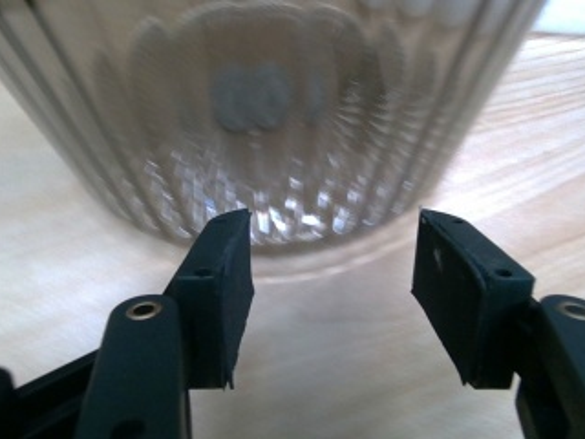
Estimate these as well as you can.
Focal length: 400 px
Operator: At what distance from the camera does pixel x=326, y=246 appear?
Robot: 5.5in
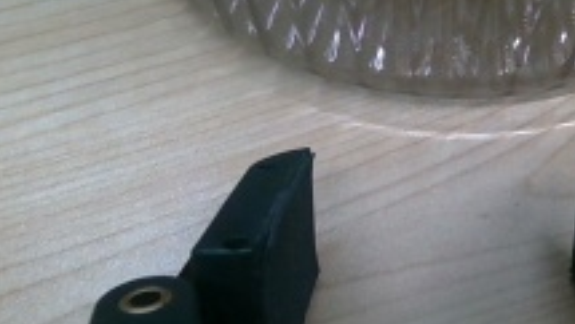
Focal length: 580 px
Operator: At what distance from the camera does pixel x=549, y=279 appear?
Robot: 3.9in
